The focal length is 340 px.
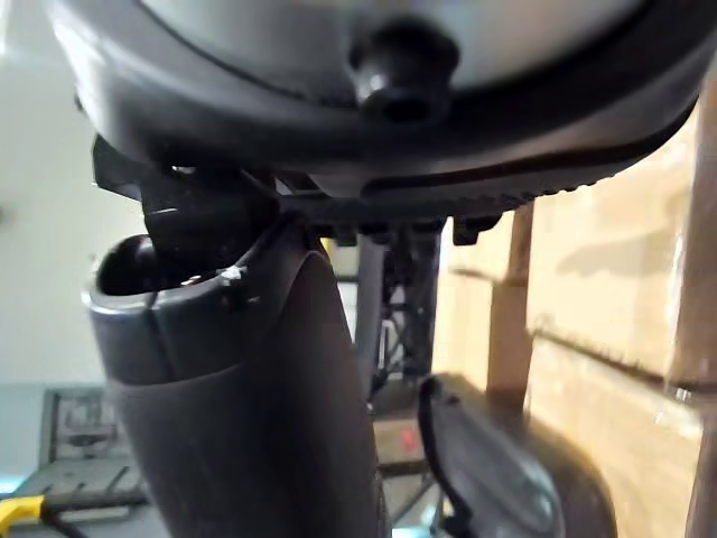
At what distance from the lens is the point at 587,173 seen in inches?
2.56

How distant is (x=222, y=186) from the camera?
63 mm

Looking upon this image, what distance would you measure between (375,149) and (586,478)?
26.8 cm

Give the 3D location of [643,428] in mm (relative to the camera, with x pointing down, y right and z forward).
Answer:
(88, 158, 191)

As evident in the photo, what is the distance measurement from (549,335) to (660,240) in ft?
0.326

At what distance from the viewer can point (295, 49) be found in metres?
0.046

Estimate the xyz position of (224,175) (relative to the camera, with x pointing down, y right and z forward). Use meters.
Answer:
(-0.018, -0.026, 0.062)

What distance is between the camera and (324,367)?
0.242 ft

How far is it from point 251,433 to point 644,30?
0.289ft

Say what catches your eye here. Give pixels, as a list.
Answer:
- housing (504, 478)

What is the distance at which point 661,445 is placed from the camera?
18.2cm

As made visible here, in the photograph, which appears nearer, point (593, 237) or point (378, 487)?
point (378, 487)

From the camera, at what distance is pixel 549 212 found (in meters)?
0.261

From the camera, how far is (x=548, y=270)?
0.852ft

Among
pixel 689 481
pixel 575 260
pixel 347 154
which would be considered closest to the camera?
pixel 347 154

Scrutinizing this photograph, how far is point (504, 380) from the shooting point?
13.90 inches

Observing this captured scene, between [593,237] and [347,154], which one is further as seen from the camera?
[593,237]

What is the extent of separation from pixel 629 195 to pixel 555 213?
0.178 ft
